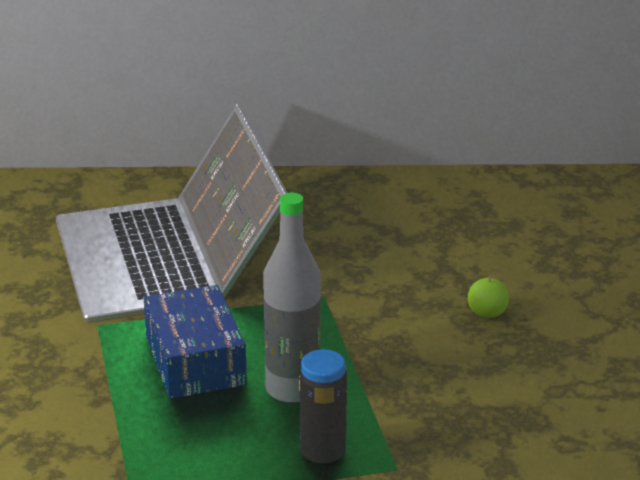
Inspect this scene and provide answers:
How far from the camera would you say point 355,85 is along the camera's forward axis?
265.5 cm

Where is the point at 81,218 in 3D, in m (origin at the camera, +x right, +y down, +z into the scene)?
(-0.388, -0.035, 2.554)

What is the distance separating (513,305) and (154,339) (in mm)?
547

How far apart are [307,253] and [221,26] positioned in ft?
2.170

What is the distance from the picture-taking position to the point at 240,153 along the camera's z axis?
2476 mm

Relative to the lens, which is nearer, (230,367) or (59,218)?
(230,367)

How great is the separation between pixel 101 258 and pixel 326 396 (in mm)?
609

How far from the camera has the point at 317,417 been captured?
199.9cm

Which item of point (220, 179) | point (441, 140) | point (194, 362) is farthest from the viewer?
point (441, 140)

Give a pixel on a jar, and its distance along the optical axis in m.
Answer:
[323, 406], 1.989 m

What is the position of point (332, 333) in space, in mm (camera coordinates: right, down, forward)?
(18, 137, 2297)

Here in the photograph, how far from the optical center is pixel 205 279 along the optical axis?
239.8cm

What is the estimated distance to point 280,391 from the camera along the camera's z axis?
2151mm

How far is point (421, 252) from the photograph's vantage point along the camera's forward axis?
8.172 feet

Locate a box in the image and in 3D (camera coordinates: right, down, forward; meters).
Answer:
(195, 341), at (-0.171, 0.139, 2.157)

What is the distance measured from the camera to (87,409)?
214.2 cm

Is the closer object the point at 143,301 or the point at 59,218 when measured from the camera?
the point at 143,301

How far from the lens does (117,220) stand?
254.7 centimetres

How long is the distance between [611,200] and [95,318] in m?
0.898
